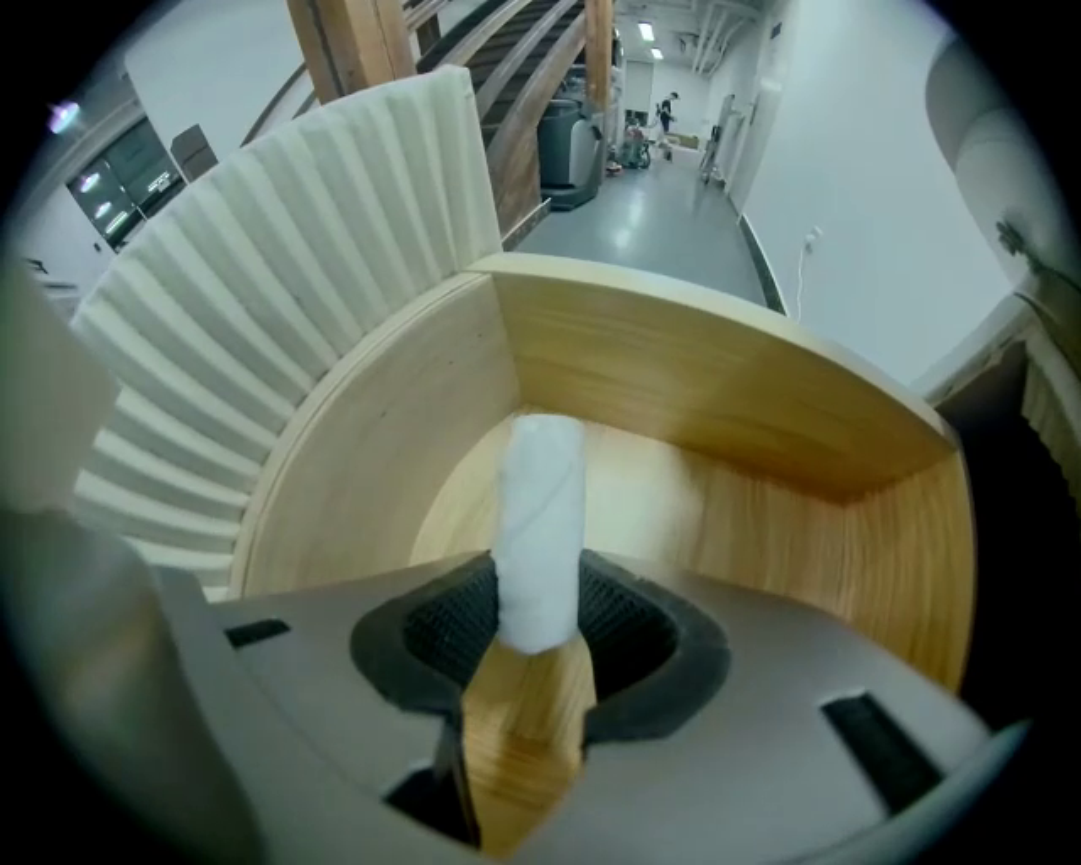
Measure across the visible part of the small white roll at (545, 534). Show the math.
Real span: about 3.2 cm
Edges: (499, 531), (583, 537)
Span in pixels = sqrt((583 - 499)^2 + (537 - 531)^2) = 84 px
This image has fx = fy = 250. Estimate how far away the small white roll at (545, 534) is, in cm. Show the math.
Depth = focal length * real span / span in pixels = 250 * 3.2 / 84 = 9.5 cm
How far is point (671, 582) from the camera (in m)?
0.063
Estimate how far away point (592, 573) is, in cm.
8.4
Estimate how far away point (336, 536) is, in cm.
9.0
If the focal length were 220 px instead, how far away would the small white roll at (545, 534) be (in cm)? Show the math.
Depth = focal length * real span / span in pixels = 220 * 3.2 / 84 = 8.4 cm
